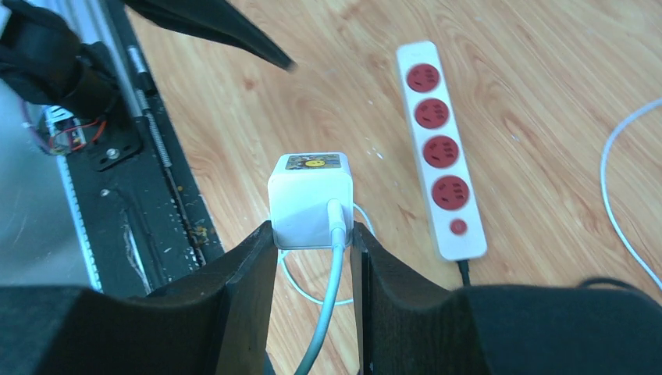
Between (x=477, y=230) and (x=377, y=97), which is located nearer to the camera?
(x=477, y=230)

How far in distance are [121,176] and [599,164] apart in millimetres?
561

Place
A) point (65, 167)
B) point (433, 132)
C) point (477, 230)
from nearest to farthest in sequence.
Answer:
point (477, 230) → point (433, 132) → point (65, 167)

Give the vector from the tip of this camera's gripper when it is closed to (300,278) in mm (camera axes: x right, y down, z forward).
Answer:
(-24, 82, 219)

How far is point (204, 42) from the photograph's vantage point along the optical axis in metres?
0.472

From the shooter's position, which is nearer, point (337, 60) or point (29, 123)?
point (337, 60)

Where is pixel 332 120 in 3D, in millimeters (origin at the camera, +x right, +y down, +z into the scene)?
(5, -79, 412)

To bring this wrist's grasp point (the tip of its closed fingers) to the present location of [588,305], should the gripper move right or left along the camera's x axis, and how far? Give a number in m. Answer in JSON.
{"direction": "right", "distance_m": 0.032}

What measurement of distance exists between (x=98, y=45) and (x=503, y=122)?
0.561 meters

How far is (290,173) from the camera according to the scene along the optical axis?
12.5cm

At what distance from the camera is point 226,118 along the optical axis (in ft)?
1.426

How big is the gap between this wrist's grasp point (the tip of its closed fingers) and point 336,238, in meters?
0.031

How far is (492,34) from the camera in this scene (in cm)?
41.2

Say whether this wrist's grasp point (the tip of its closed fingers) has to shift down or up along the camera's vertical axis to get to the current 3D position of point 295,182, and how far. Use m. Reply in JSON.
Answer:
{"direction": "up", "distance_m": 0.021}

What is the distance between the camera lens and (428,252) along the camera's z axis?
35.6 centimetres

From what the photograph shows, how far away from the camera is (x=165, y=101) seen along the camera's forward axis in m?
0.455

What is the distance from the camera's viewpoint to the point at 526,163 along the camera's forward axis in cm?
36.5

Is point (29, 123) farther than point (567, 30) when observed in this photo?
Yes

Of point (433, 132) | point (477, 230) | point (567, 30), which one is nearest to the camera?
point (477, 230)

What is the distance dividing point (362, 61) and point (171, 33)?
285 mm

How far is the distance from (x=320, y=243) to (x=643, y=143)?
16.12 inches

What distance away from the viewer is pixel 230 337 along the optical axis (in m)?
0.072

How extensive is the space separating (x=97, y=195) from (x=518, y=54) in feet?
1.816

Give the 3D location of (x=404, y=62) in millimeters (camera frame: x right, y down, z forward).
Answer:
(89, -143, 387)

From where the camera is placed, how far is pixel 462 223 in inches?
12.96

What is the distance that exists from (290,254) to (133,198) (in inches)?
8.51

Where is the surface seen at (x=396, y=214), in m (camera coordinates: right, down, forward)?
(0.075, 0.032, 0.372)
